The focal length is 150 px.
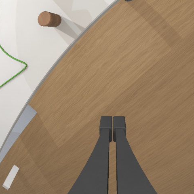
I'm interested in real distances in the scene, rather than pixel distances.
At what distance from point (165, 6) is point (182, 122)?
37.33 inches

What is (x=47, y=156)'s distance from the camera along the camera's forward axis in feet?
4.742

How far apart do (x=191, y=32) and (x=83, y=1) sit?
953 mm

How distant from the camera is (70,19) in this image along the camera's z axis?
21.9 centimetres

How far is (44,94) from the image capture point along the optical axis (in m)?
1.127

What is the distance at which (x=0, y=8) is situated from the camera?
0.704ft

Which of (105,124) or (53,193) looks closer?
(105,124)

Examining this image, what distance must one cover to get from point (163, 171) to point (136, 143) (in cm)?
60.6

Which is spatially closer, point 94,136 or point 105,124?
point 105,124

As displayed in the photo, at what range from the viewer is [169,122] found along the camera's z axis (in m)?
1.124

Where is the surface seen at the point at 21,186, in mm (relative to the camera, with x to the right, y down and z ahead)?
(-1303, 1443, 1901)

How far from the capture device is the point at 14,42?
24.3 centimetres

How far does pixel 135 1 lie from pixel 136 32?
8.32 inches

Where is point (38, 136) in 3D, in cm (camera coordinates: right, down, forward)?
(-58.2, 37.8, 133.0)

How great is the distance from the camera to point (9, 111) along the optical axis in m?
0.311

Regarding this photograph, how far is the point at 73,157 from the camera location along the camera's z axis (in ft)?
4.592
